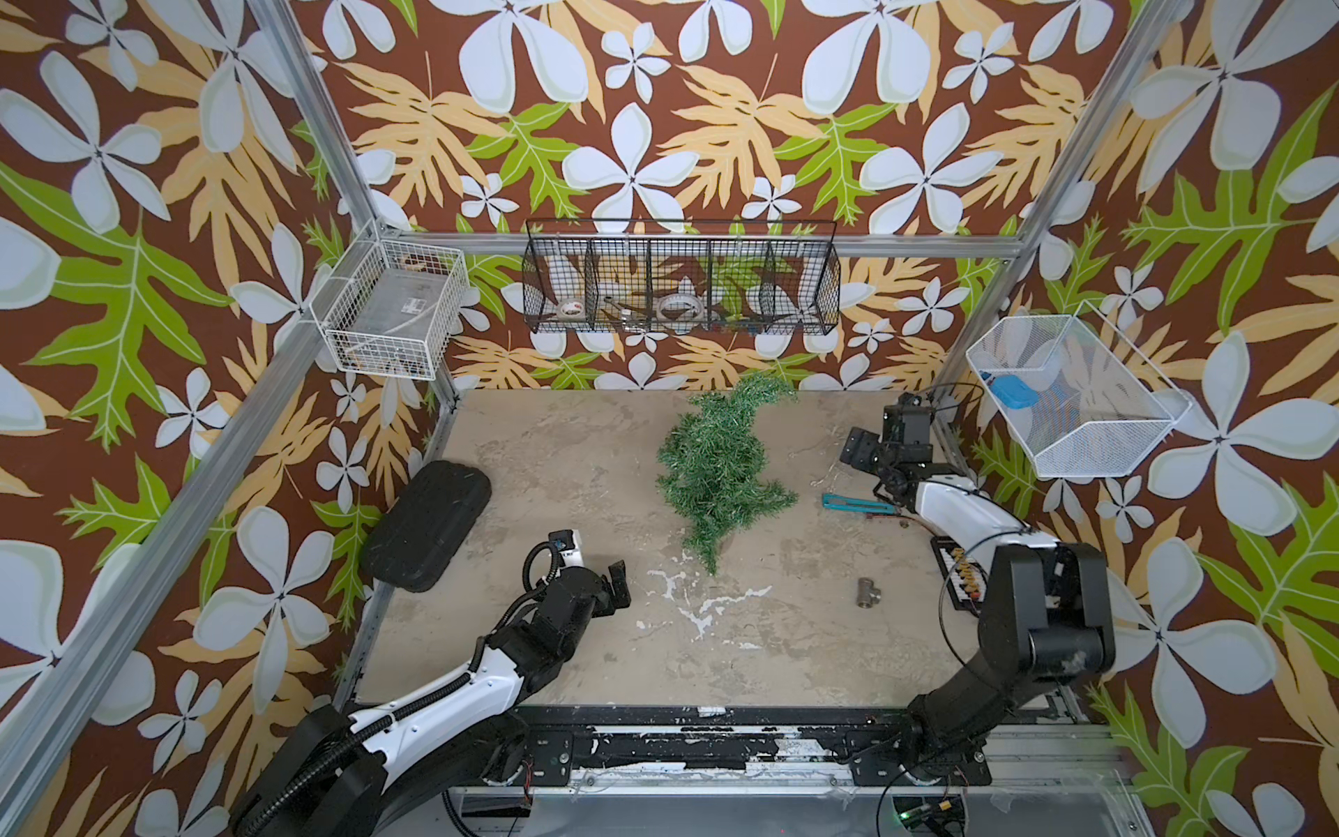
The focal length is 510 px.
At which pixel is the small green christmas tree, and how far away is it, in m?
(714, 459), 0.701 m
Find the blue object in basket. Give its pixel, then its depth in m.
(1011, 389), 0.877 m
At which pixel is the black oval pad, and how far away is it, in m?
(410, 545), 0.909 m
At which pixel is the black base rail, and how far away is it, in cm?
(882, 745), 76.5 cm
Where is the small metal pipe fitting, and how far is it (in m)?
(867, 594), 0.901 m
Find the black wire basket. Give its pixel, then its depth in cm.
(593, 277), 98.4 cm
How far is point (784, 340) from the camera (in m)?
1.15
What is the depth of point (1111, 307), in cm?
77.9
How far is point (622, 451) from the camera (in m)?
1.13
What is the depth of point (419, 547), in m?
0.91
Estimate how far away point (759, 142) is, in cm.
83.0
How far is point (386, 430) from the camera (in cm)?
100.6
